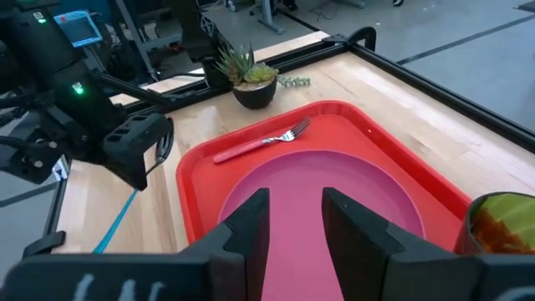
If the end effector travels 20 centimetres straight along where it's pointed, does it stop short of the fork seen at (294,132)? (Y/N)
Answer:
Y
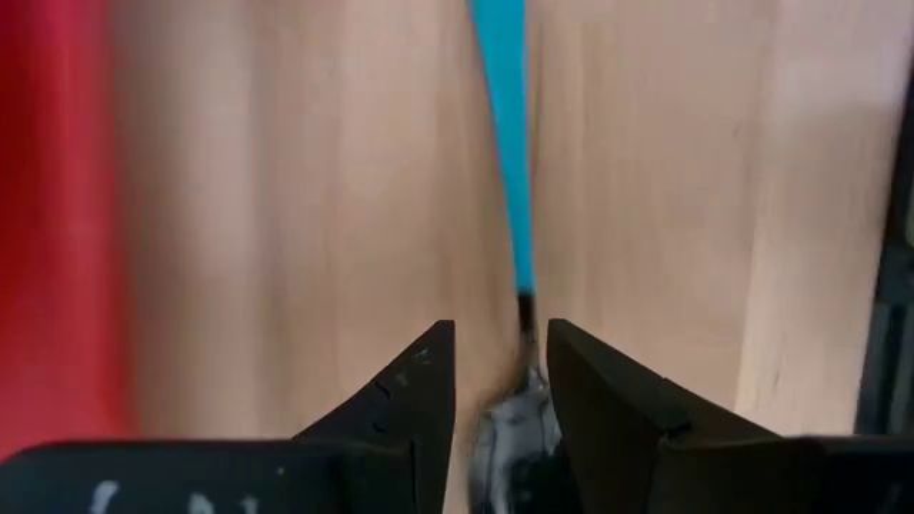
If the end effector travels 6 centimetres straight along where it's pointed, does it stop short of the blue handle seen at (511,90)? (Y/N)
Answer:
N
